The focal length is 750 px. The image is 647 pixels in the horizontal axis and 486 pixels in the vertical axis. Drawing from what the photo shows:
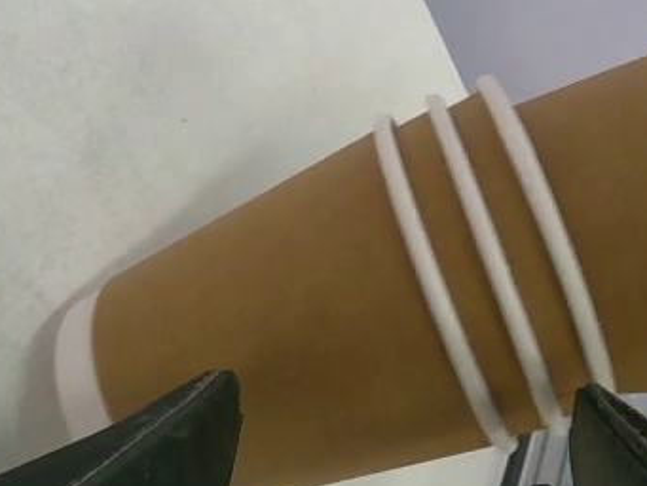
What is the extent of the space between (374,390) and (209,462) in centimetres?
3.5

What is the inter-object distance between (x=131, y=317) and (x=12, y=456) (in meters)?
0.046

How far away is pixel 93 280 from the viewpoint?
217 millimetres

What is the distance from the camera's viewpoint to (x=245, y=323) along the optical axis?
0.158 meters

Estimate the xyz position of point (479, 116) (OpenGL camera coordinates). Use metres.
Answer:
(0.030, 0.024, -0.143)

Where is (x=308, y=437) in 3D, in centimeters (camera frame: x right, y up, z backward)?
(-0.3, -4.2, -15.9)

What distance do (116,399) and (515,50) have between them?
38.7 centimetres

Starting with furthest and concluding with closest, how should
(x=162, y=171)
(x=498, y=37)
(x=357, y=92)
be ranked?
(x=498, y=37) → (x=357, y=92) → (x=162, y=171)

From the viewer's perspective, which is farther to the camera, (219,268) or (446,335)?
(219,268)

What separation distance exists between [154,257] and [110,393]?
35 mm

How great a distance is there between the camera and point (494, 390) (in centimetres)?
14.0

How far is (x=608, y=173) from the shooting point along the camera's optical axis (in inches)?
4.98

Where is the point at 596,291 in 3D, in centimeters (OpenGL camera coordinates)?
(4.9, -0.9, -12.9)

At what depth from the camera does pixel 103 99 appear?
0.774 ft

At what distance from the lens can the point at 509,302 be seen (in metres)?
0.132

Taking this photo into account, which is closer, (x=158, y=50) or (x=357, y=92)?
(x=158, y=50)

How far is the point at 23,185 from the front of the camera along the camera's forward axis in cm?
20.8

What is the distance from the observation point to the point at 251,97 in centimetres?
29.1

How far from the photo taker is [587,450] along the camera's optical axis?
124 millimetres

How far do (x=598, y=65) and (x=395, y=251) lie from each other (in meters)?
0.383

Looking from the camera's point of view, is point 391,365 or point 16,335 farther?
point 16,335

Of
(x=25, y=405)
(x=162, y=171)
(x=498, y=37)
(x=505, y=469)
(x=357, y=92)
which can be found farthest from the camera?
(x=498, y=37)

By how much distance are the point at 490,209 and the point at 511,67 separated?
386 mm
